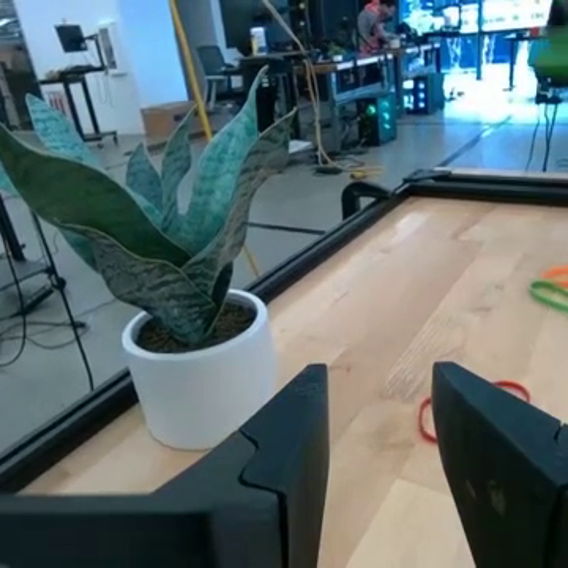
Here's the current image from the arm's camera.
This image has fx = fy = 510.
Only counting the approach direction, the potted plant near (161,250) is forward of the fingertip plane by 0.177 m.
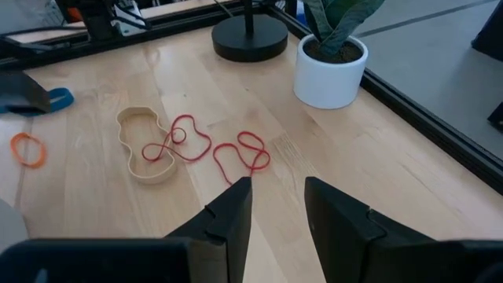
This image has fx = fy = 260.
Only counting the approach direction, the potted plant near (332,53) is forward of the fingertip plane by 0.278 m.
